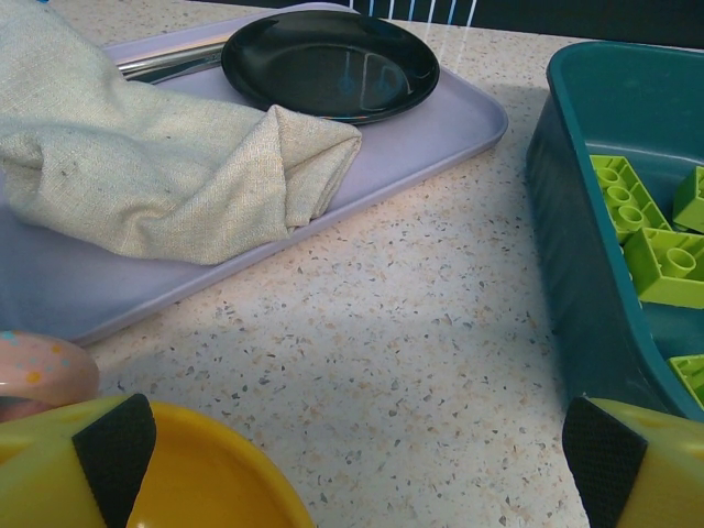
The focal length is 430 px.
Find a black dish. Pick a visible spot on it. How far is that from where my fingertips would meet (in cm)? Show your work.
Where the fingertips would meet: at (357, 420), depth ≈ 9.3 cm
Black dish: at (330, 66), depth ≈ 31.4 cm
Ahead = object depth - fingertip depth = 31.4 - 9.3 = 22.1 cm
Right of the fingertips ≈ -1.7 cm
Down from the fingertips ≈ -17.9 cm
Straight-line distance = sqrt(ahead^2 + right^2 + down^2) = sqrt(22.1^2 + (-1.7)^2 + (-17.9)^2) = 28.5 cm
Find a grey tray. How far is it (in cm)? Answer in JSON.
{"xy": [439, 132], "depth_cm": 28.2}
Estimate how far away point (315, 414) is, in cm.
16.8
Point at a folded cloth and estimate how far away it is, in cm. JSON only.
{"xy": [165, 165], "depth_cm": 21.1}
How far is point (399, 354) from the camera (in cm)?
18.6
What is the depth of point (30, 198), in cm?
19.3
